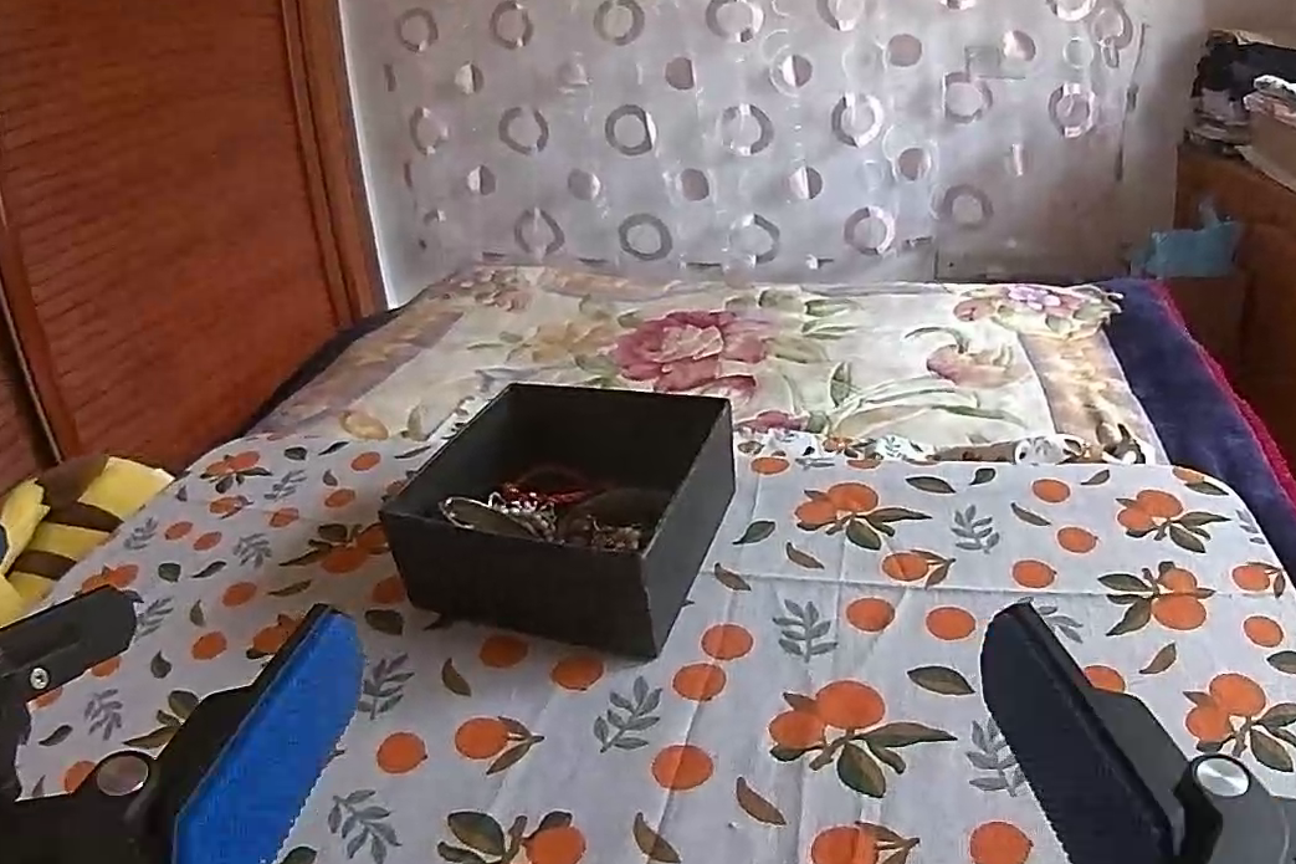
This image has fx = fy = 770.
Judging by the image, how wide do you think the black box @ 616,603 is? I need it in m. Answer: 0.143 m
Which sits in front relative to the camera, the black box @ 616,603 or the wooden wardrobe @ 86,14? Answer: the black box
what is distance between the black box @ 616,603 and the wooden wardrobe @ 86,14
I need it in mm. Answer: 1078 mm
